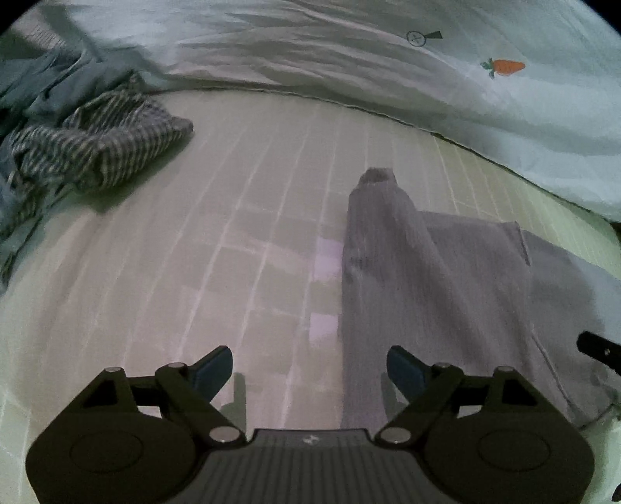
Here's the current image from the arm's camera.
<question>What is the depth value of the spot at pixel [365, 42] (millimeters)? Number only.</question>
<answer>283</answer>
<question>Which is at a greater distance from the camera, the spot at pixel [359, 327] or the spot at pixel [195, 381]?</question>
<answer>spot at pixel [359, 327]</answer>
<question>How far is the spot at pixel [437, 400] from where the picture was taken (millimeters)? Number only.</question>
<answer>73</answer>
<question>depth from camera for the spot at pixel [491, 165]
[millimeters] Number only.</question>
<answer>370</answer>
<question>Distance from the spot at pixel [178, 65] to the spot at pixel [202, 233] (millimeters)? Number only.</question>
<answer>338</answer>
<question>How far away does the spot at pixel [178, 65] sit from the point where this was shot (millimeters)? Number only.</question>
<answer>323</answer>
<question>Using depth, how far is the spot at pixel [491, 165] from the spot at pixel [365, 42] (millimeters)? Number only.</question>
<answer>268</answer>
